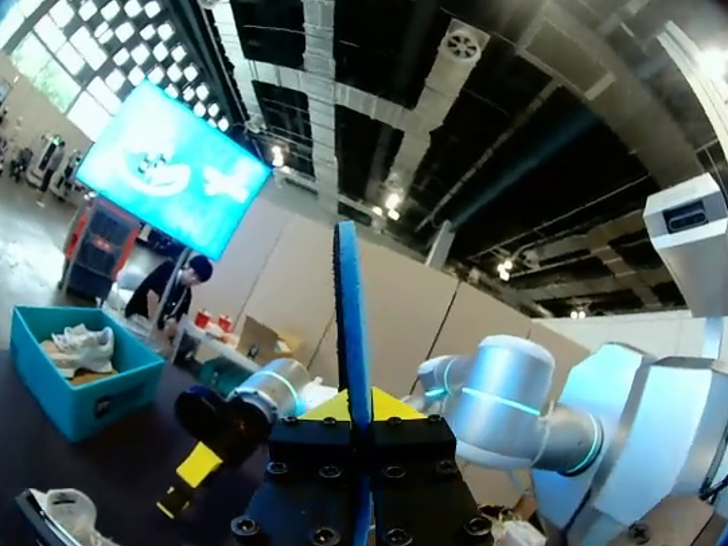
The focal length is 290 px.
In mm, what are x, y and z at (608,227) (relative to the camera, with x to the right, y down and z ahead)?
(5698, -1098, 4750)

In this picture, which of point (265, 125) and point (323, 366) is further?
point (265, 125)

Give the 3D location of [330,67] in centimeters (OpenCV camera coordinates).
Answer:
(-69.0, -415.4, 464.4)

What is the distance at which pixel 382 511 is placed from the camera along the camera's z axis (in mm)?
53

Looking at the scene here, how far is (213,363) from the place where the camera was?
5.860 ft

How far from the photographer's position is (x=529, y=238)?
7102 mm

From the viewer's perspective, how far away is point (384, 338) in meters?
2.132

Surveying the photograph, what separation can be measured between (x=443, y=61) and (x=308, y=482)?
5.328m

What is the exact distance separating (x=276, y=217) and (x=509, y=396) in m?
2.449

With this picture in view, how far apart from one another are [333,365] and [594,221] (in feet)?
21.964

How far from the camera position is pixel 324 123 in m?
6.362

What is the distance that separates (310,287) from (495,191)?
5363 mm

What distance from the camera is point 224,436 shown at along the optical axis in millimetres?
263

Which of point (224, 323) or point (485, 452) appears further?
point (224, 323)

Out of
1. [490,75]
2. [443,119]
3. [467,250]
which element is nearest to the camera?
[490,75]

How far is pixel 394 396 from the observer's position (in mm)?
2037

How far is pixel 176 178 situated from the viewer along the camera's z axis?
121.7cm

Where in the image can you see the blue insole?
(350, 327)
